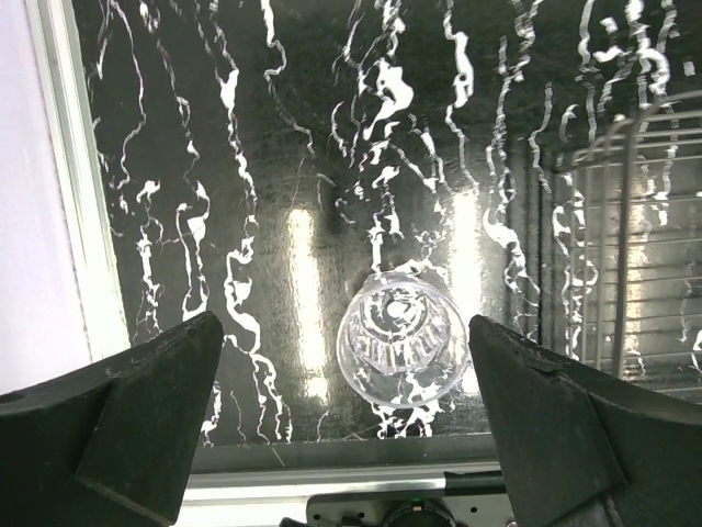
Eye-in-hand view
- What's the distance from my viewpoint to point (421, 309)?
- 35.3 centimetres
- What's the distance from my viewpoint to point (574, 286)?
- 34.8 centimetres
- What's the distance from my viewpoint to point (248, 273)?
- 35.2 centimetres
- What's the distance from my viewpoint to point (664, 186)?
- 33.1 centimetres
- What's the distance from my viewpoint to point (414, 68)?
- 32.0 centimetres
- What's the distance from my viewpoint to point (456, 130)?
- 32.7 centimetres
